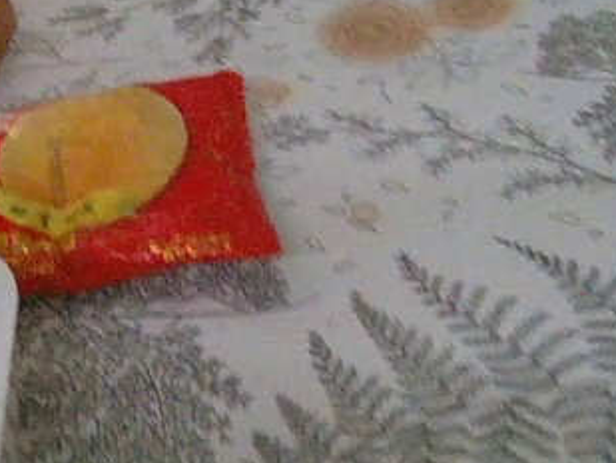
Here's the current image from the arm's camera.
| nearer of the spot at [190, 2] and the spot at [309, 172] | spot at [309, 172] |
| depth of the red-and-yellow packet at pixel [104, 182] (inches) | 8.9 |
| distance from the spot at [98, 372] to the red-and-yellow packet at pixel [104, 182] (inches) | 2.2 |
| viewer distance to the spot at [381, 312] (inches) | 8.7 |
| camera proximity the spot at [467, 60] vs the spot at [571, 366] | spot at [571, 366] |
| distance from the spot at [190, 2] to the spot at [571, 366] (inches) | 8.1 |
